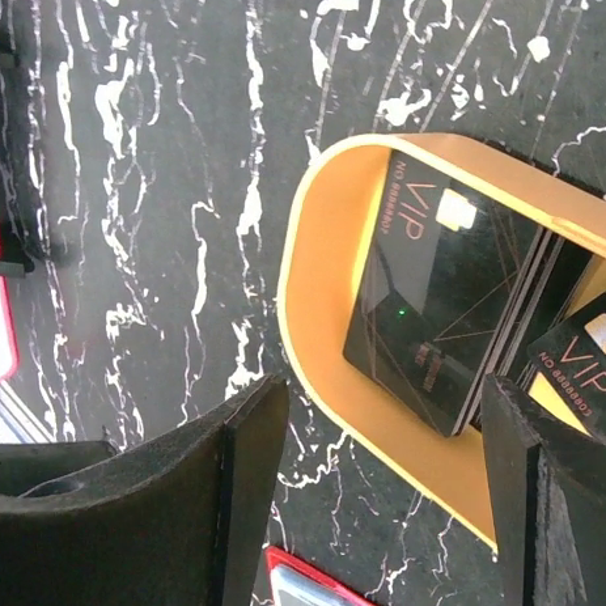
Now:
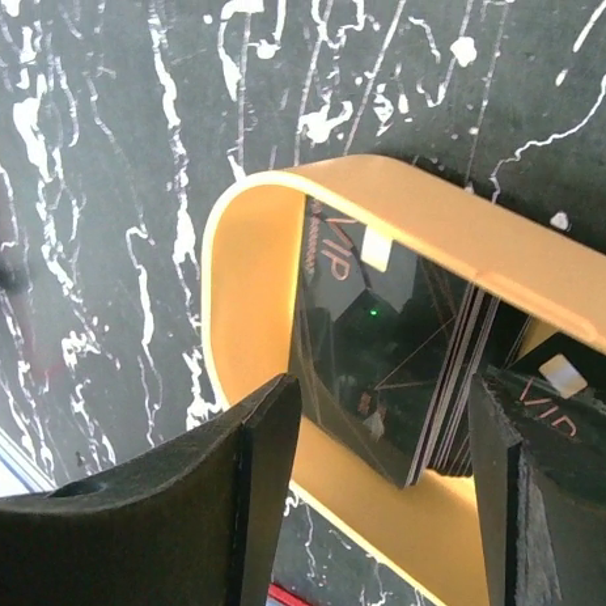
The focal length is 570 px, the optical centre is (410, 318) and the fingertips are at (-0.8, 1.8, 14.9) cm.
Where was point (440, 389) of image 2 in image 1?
[495, 340]
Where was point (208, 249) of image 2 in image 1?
[297, 208]
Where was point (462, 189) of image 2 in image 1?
[528, 165]
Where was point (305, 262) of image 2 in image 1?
[381, 223]
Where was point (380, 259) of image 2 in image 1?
[453, 220]
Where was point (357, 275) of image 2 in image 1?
[430, 235]
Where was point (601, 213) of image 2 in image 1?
out of view
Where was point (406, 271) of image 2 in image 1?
[477, 230]
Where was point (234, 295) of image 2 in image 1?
[310, 254]
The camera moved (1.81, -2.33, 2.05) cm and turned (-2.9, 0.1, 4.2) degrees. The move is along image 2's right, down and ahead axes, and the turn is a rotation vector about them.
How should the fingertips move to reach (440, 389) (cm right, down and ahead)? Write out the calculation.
In image 1: (495, 340)
Lens distortion: small
Corrected for the turn = (495, 340) rotated by (2.9, -0.1, -4.2) degrees = (494, 305)
Disparity in y = 305 - 389 = -84 px
Pixels from centre = 305 - 318 = -13 px
Depth = (focal length * move down - pixels from centre * move ahead) / disparity = (570 * (-2.33) - (-13) * 2.05) / (-84) = (-1328.1 - (-26.65)) / (-84) = -1301.45 / (-84) = 15.5 cm
Right of the camera = (x - centre x) * depth / focal length = (440 - 410) * 15.5 / 570 = 0.8 cm
Down from the camera = (y - centre y) * depth / focal length = (389 - 318) * 15.5 / 570 = 1.9 cm
From the fingertips = (right, down, depth) - fingertips = (0.8, 1.9, 15.5) - (-0.8, 1.8, 14.9) = (1.6, 0.1, 0.6) cm
Would closing now pinch that exact spot? yes
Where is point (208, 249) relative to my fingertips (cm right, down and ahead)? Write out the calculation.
In image 1: (297, 208)
Lens distortion: small
Corrected for the turn = (297, 208) rotated by (2.9, -0.1, -4.2) degrees = (286, 186)
Disparity in x = 286 - 208 = 78 px
Pixels from centre = 286 - 410 = -124 px
Depth = (focal length * move right - pixels from centre * move ahead) / disparity = (570 * 1.81 - (-124) * 2.05) / 78 = (1031.7 - (-254.2)) / 78 = 1285.9 / 78 = 16.5 cm
Right of the camera = (x - centre x) * depth / focal length = (208 - 410) * 16.5 / 570 = -5.8 cm
Down from the camera = (y - centre y) * depth / focal length = (249 - 318) * 16.5 / 570 = -2.0 cm
From the fingertips = (right, down, depth) - fingertips = (-5.8, -2.0, 16.5) - (-0.8, 1.8, 14.9) = (-5.0, -3.8, 1.6) cm
Would closing now pinch that exact spot? no
